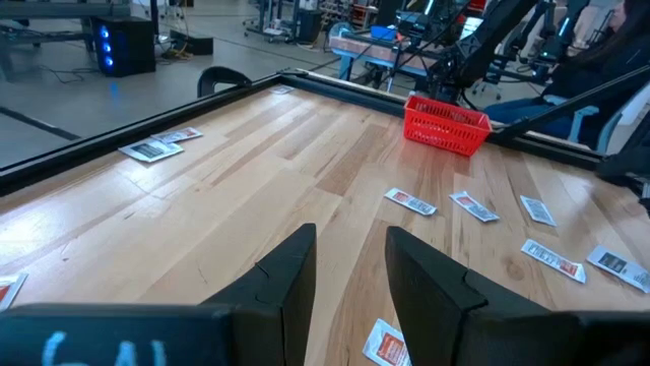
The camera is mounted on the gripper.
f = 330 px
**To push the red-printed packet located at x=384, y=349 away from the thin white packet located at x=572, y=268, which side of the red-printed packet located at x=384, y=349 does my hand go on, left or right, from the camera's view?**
right

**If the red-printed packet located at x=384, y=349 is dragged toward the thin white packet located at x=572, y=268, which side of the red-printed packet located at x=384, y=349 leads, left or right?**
right

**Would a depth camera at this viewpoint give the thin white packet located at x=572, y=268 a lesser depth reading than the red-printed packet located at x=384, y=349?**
no

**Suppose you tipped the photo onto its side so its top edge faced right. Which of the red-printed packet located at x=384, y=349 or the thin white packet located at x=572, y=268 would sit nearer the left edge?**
the red-printed packet

